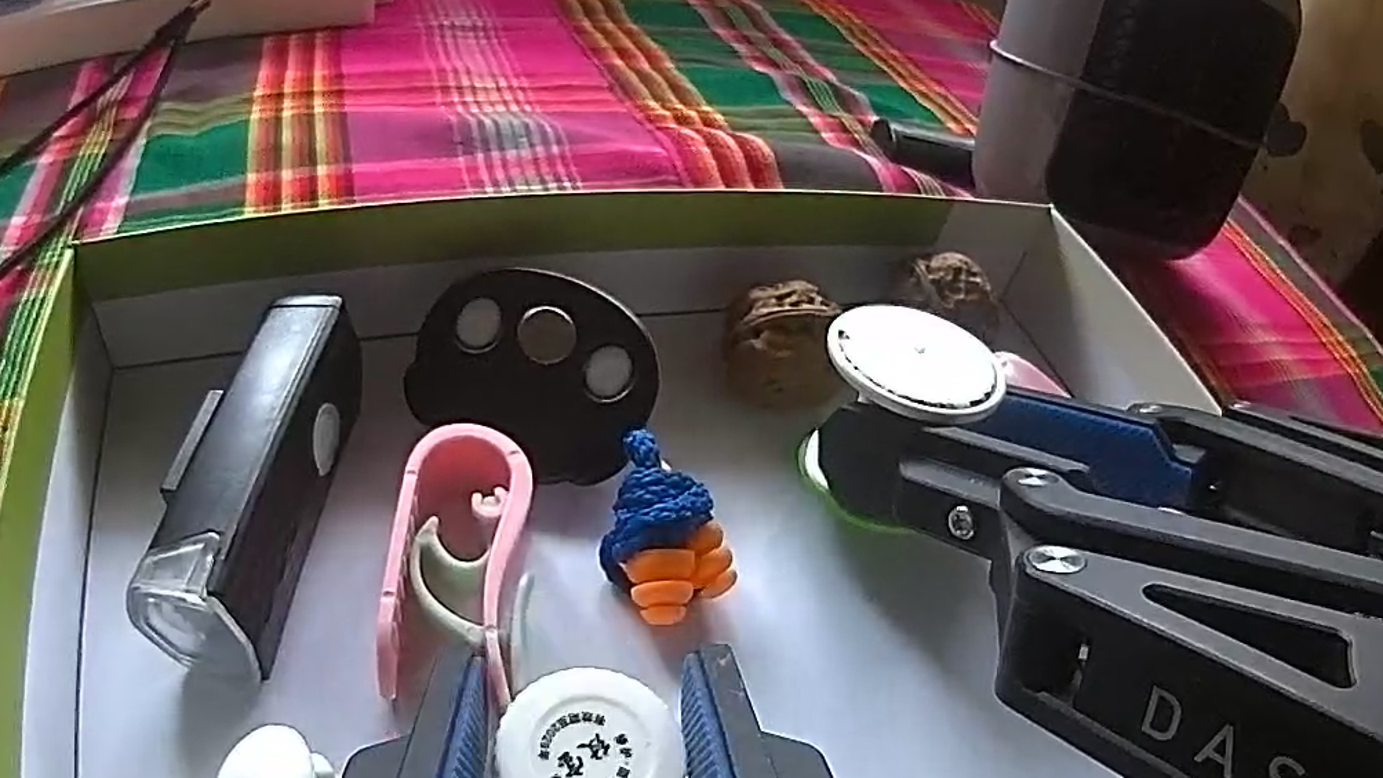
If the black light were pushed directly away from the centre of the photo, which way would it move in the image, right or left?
Left.
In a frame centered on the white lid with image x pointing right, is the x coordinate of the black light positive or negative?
Negative.
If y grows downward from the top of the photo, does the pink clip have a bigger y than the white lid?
No.
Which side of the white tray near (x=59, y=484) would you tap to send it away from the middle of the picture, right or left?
Right.
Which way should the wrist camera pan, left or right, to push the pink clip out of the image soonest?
Right.
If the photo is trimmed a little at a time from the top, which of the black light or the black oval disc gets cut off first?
The black oval disc.
